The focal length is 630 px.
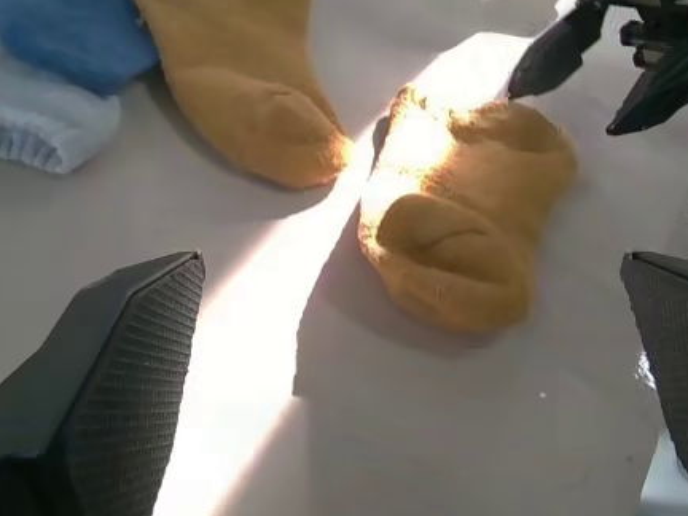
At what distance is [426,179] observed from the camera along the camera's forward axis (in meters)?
0.266

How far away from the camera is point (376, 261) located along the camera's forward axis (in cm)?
21.3

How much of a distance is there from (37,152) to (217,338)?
94 mm

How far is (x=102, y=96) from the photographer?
0.240 meters

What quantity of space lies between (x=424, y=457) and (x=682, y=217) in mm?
218

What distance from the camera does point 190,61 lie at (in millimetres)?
266

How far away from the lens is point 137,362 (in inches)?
2.97

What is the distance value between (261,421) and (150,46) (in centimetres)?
17.8

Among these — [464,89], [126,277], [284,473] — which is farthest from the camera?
[464,89]

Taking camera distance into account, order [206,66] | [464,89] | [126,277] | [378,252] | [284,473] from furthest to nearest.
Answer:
[464,89]
[206,66]
[378,252]
[284,473]
[126,277]

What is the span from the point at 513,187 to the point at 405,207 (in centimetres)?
7.7

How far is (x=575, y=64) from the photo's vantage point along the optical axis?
0.348m

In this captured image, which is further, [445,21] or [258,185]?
[445,21]

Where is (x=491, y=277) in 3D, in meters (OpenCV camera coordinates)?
(0.052, 0.007, 0.220)

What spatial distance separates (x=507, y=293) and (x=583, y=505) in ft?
0.230

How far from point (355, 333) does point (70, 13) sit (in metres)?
0.184

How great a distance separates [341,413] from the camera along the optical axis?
0.190 metres

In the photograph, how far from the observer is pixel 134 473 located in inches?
2.94

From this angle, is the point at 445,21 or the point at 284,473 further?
the point at 445,21

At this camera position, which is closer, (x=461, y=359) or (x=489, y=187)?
(x=461, y=359)

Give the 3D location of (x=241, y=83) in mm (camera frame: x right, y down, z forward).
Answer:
(-42, -73, 258)

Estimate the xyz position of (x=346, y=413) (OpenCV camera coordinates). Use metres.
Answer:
(0.001, 0.047, 0.190)

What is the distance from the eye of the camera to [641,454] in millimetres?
212
